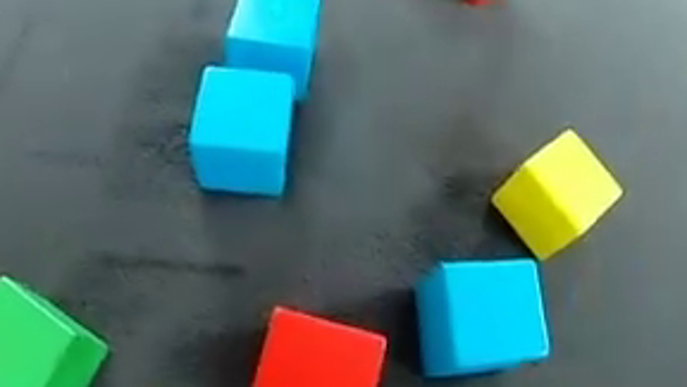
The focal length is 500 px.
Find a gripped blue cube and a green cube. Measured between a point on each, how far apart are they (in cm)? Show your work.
Gripped blue cube: pixel (242, 115), depth ~ 15.1 cm
Green cube: pixel (25, 352), depth ~ 11.2 cm
Difference in the image plane ~ 8.8 cm
Depth difference = 15.1 - 11.2 = 3.9 cm
Distance = sqrt(difference in the image plane**2 + depth difference**2) = sqrt(8.8**2 + 3.9**2) = 9.6 cm
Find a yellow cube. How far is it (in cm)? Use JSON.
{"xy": [559, 192], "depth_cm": 15.8}
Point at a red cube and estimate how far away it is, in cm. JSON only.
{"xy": [320, 366], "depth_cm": 12.6}
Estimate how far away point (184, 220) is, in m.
0.166
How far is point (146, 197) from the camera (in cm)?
16.7
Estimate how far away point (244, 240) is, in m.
0.167
